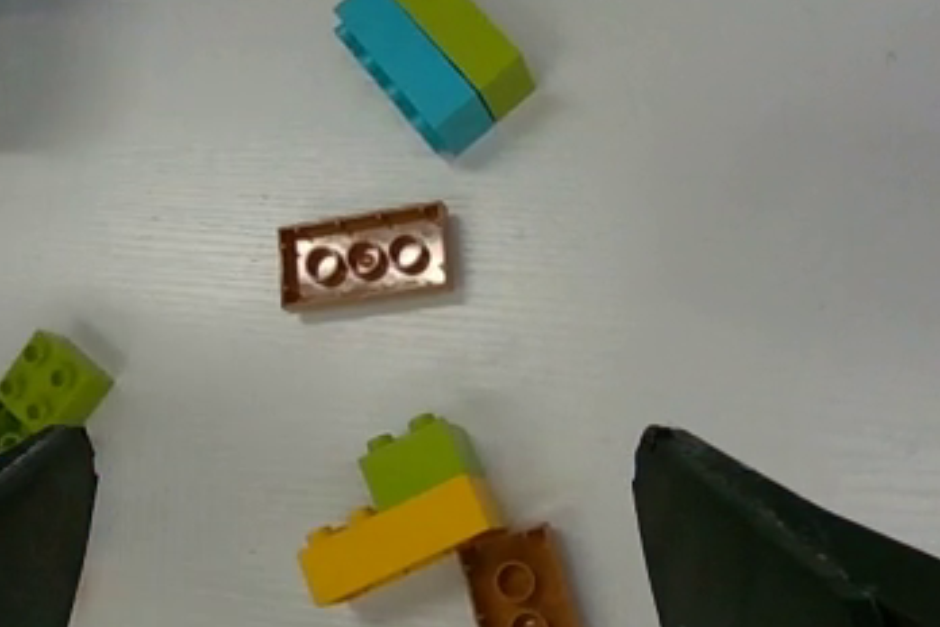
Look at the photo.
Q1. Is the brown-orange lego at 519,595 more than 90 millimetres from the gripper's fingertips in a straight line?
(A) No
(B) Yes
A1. (B)

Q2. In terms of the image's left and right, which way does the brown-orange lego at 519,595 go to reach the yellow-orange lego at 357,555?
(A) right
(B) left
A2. (B)

